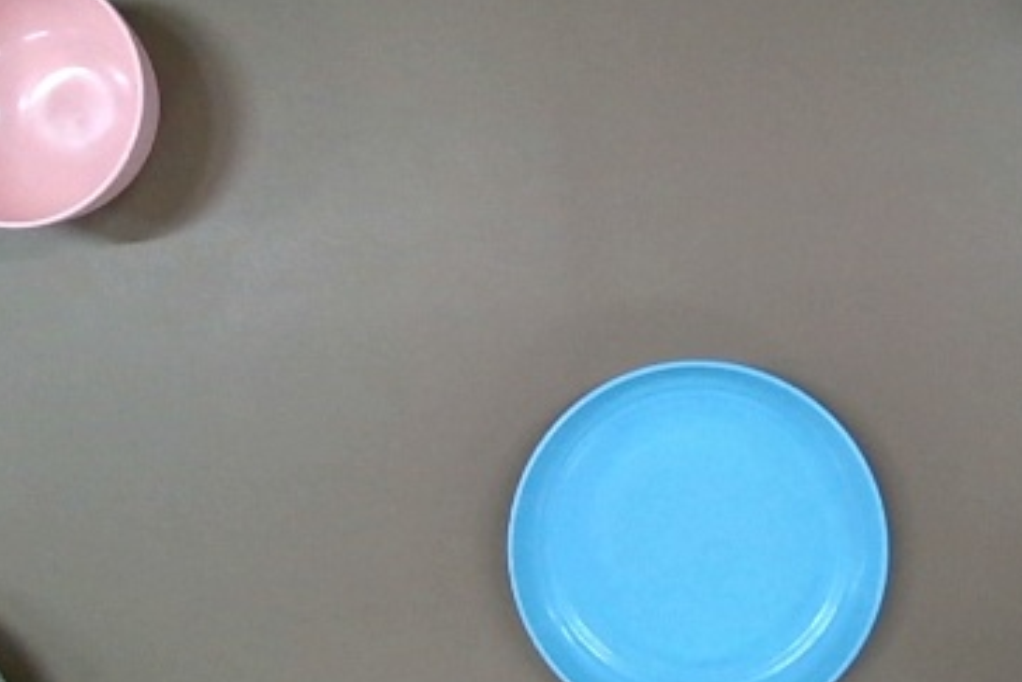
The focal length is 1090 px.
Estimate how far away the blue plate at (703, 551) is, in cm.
57.5
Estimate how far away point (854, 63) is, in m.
0.59
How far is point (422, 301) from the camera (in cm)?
59.9
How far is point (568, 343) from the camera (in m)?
0.59
